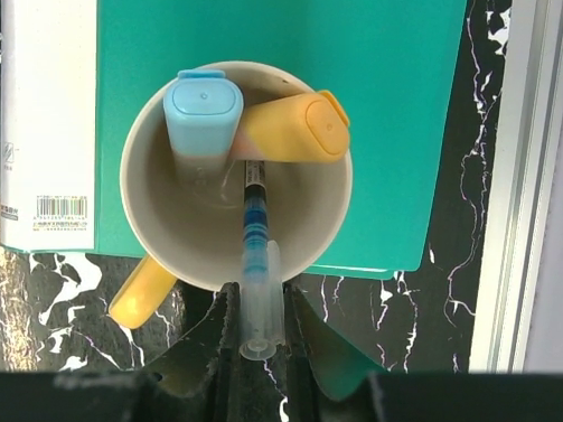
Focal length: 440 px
Which has more distance from the camera: the spot at (284, 127) or the green book near (355, 75)? Reply in plain English.
Answer: That's the green book near (355, 75).
If you measured from the camera, would the blue marker near (203, 103) or the mug near (140, 198) be closer? Reply in plain English.
Answer: Looks like the blue marker.
Pick the farther one: the spot at (541, 175) or the spot at (244, 71). Reply in plain English.
Answer: I'd go with the spot at (541, 175).
